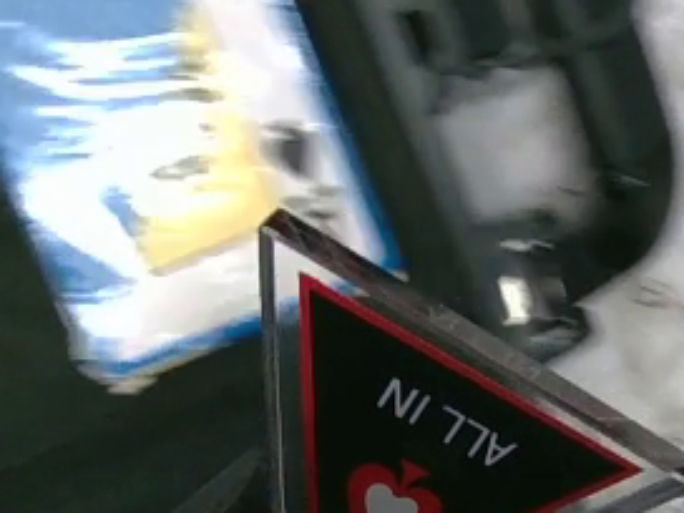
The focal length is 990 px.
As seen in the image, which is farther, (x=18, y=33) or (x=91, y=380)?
(x=91, y=380)

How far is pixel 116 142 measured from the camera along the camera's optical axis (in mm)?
210

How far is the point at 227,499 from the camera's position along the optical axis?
0.125m

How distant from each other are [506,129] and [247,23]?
85 mm

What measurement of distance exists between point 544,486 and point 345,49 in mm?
108

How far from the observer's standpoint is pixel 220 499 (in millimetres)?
126

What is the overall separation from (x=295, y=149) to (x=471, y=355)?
0.285 ft

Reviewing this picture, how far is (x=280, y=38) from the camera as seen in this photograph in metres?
0.205

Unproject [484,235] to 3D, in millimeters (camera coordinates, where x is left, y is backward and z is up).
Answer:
(-32, -218, 5)

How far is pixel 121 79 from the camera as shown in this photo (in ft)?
0.682

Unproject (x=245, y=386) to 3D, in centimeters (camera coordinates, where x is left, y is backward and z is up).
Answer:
(2.1, -22.8, -2.9)

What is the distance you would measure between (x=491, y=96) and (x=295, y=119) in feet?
0.245

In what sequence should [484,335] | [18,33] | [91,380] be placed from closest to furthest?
[484,335], [18,33], [91,380]

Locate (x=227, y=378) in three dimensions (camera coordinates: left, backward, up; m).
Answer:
(0.025, -0.225, -0.027)

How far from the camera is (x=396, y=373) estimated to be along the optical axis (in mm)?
134

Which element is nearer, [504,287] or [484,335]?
[484,335]

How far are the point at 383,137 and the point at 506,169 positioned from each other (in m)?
0.064

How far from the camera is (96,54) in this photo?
0.681 feet

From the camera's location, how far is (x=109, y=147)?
0.210 meters

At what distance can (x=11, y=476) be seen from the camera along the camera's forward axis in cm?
25.3

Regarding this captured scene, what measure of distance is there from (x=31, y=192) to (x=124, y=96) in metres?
0.027

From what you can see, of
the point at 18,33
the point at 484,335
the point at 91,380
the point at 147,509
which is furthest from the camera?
the point at 147,509

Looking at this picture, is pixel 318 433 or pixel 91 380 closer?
pixel 318 433
